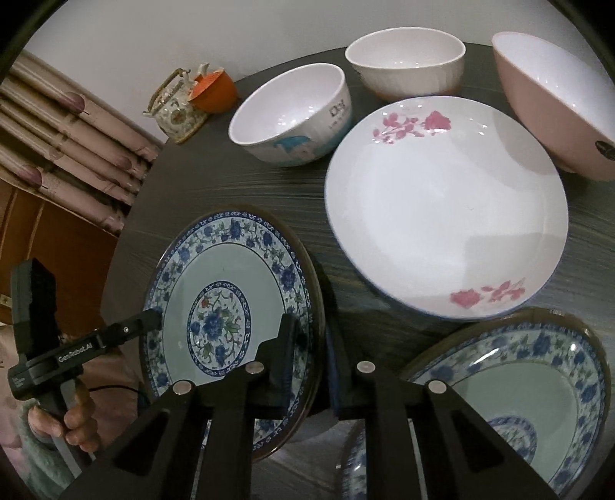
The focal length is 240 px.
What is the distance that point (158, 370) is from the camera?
0.170 m

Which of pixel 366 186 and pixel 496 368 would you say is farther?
pixel 366 186

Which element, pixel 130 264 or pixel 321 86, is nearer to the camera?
pixel 321 86

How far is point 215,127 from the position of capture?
0.342 m

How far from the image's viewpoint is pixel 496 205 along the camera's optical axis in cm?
11.6

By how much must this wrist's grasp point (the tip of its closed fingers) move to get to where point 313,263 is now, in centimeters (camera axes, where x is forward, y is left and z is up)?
(4.2, -0.5, 3.2)

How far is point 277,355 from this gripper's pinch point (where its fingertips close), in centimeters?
4.4

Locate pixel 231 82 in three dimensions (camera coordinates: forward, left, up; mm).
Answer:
(312, 128, 300)

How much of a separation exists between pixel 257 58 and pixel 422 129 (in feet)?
1.252

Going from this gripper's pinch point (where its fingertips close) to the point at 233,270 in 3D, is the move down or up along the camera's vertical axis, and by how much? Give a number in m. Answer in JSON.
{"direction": "up", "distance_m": 0.026}

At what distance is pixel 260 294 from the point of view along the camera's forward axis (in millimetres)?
153

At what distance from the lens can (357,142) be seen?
16.1 centimetres

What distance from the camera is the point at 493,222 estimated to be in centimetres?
11.5

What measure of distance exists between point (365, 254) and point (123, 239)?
50.6 centimetres

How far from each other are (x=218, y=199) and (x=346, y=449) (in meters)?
0.264

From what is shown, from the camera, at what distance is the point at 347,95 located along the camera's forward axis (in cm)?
14.9

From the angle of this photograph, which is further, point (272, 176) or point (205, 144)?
point (205, 144)

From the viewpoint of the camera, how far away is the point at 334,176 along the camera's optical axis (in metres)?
0.154

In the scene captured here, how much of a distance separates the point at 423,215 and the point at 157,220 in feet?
1.202

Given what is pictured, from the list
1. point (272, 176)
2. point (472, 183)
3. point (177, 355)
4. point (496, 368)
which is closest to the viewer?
point (496, 368)

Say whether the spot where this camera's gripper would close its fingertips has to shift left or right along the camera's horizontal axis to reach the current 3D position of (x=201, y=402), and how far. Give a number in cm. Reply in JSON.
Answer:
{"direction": "left", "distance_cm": 3.5}

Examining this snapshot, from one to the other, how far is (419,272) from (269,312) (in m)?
0.096

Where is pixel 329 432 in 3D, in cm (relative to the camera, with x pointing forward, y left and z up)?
(12.4, -1.6, -11.5)

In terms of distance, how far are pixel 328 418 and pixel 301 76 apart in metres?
0.287

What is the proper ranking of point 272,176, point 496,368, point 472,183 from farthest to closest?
point 272,176 > point 472,183 > point 496,368

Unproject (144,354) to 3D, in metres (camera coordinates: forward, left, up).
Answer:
(0.174, 0.154, -0.093)

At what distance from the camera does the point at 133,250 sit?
349 mm
